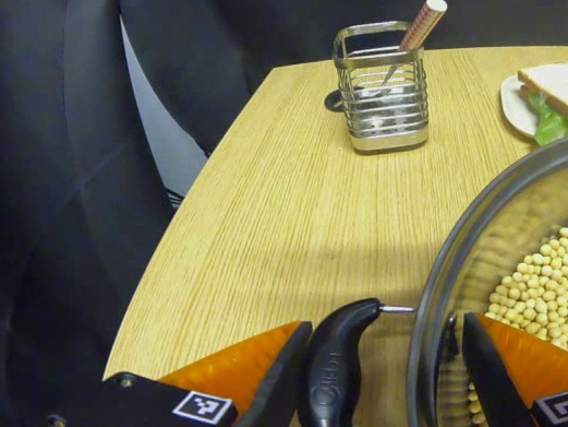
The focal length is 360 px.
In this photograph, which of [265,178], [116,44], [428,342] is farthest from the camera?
[116,44]

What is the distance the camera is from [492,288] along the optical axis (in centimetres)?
15.0

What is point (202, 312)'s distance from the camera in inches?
8.31

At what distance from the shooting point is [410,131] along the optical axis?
0.248 meters

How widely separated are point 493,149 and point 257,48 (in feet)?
1.310

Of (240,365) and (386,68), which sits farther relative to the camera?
(386,68)

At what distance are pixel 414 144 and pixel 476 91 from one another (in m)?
0.122

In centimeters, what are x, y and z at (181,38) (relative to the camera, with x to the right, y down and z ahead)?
(-17.8, -28.9, 45.8)

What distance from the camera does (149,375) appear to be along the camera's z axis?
186mm

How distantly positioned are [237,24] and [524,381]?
0.554m

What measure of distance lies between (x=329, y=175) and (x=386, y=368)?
16.7cm

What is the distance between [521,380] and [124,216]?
570mm

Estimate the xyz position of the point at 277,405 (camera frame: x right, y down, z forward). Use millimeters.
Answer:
(-7, 69, 95)

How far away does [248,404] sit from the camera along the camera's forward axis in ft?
0.287

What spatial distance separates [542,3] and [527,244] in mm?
422

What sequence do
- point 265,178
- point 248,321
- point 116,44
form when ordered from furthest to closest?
point 116,44, point 265,178, point 248,321

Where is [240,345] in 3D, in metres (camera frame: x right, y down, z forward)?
(-0.020, 0.059, 0.129)

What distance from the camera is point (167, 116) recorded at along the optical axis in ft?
1.836

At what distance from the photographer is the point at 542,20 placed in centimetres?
30.5

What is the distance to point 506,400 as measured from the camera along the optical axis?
0.238 feet

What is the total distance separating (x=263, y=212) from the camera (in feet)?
0.845

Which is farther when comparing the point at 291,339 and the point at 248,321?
the point at 248,321
